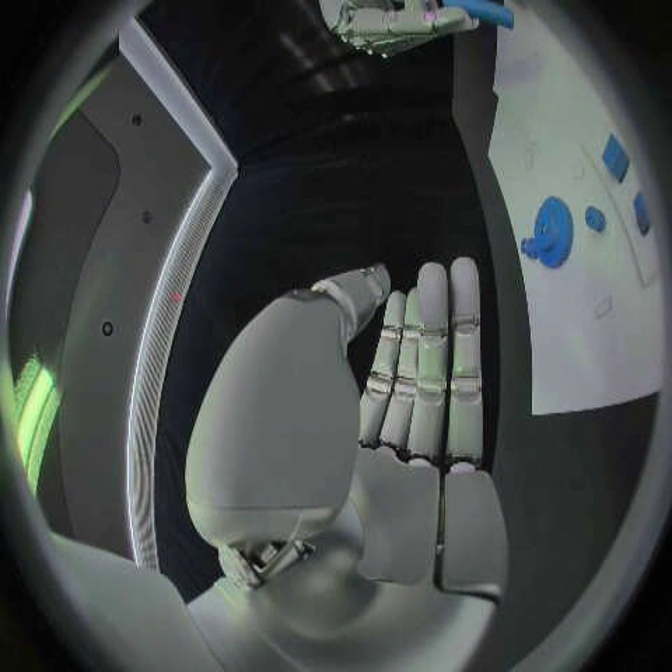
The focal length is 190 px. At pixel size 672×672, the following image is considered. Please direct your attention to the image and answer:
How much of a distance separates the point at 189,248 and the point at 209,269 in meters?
0.37

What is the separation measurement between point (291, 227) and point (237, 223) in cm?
56.3

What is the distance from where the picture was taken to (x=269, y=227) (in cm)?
102.7

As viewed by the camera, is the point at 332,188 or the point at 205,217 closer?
the point at 332,188

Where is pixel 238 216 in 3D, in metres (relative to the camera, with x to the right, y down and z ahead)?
(-0.751, -0.717, 1.196)

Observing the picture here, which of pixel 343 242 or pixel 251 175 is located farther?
pixel 251 175

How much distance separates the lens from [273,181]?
114.8cm

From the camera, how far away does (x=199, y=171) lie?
123.4 cm

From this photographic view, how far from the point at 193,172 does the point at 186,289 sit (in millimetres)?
904

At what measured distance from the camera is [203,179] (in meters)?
1.27

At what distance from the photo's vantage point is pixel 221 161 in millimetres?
1365

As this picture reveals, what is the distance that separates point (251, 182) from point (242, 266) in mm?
723

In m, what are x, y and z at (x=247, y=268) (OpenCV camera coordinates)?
(-0.542, -0.321, 1.014)

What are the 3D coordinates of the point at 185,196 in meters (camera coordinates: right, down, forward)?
(-1.357, -0.986, 1.172)

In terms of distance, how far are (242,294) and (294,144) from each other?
3.483ft

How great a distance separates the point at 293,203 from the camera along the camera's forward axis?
3.295 ft

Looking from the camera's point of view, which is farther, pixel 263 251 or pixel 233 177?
pixel 233 177

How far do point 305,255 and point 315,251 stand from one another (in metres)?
0.05

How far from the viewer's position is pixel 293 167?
1110 mm

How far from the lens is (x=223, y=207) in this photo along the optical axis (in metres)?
1.35

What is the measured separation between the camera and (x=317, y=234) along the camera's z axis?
2.907 ft
